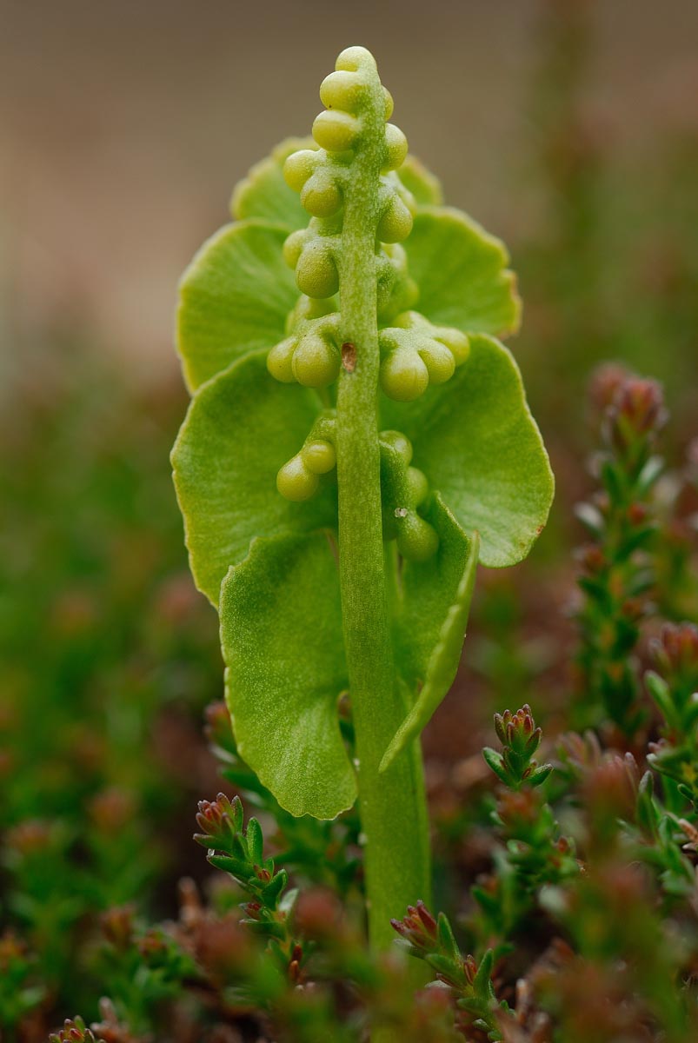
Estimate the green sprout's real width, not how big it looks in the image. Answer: 2.0 centimeters wide.
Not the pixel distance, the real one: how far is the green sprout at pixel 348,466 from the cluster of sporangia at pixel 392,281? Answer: The distance is about 1.0 centimeters.
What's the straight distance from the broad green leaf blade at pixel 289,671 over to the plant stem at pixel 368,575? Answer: I'd say 0.7 centimeters.
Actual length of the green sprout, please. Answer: Roughly 4.8 centimeters.
